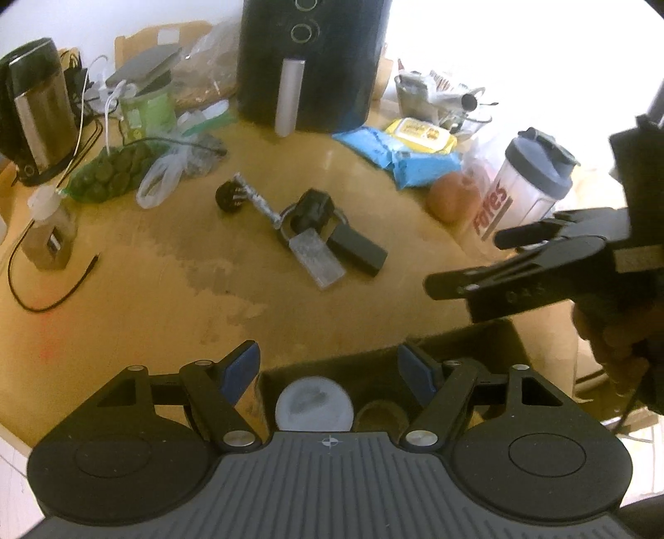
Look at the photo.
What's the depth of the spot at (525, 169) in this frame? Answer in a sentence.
The depth of the spot at (525, 169) is 267mm.
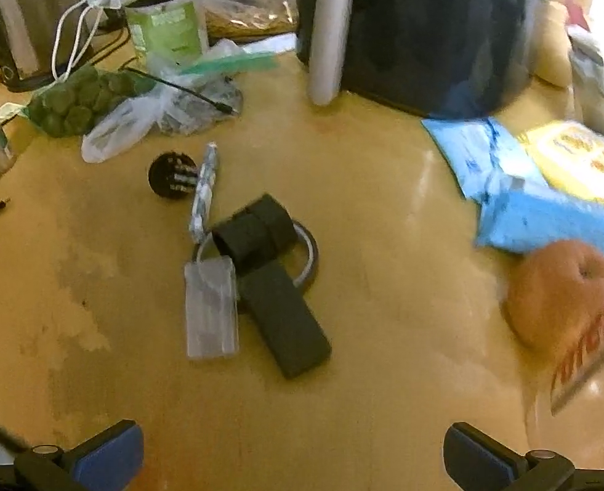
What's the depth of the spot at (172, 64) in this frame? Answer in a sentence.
The depth of the spot at (172, 64) is 503mm.
